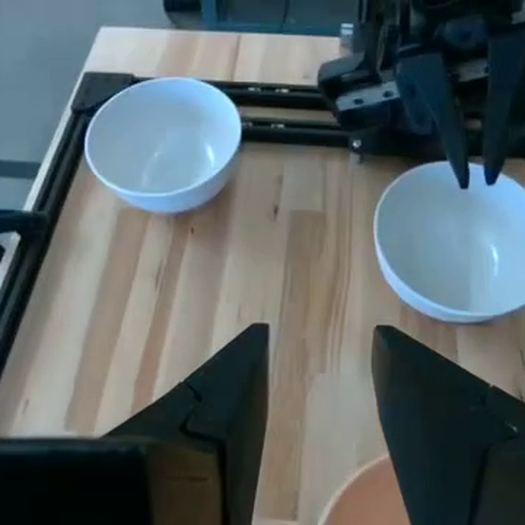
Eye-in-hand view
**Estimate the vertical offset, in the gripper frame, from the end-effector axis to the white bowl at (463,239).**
down by 7.8 centimetres

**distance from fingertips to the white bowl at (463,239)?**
39.3 centimetres

